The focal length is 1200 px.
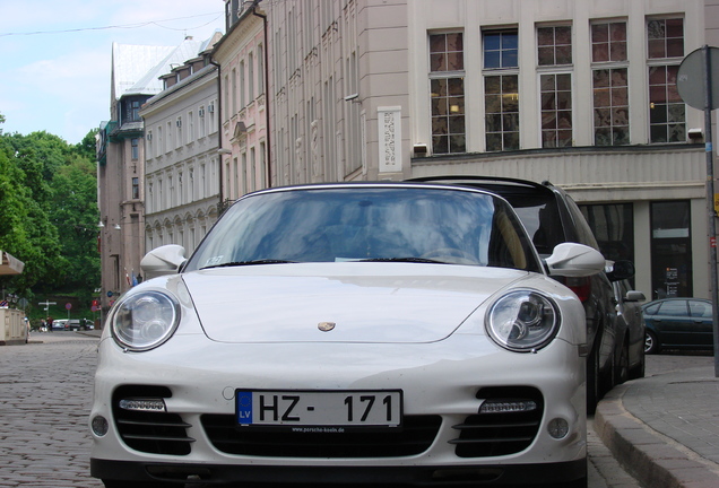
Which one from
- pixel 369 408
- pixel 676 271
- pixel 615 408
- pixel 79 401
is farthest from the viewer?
pixel 676 271

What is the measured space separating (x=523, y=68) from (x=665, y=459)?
23.9 metres

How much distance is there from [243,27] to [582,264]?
50.7m

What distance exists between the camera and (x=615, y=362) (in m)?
10.2

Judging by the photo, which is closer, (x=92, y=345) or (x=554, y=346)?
(x=554, y=346)

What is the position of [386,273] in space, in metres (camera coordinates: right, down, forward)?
(0.11, 0.13, 5.02)

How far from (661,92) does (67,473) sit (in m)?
23.9

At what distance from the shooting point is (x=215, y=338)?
4.49 metres

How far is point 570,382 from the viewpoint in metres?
4.41

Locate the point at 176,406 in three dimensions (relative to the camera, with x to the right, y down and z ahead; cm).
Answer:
(-66, 59, 432)

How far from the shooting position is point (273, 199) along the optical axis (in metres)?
5.99

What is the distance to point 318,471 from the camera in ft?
13.9

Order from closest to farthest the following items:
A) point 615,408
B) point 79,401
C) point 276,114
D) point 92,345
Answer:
1. point 615,408
2. point 79,401
3. point 92,345
4. point 276,114

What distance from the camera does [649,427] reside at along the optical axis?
684 cm

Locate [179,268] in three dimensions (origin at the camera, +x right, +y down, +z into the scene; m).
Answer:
(-0.88, 0.12, 5.81)

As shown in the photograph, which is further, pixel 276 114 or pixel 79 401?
pixel 276 114

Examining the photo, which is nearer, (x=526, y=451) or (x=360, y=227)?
(x=526, y=451)

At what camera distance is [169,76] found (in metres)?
79.4

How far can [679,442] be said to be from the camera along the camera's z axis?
6.11 metres

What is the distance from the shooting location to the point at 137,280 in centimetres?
7925

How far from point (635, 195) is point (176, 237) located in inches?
1857

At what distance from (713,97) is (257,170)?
4282 cm

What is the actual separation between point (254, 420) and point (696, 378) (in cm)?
736
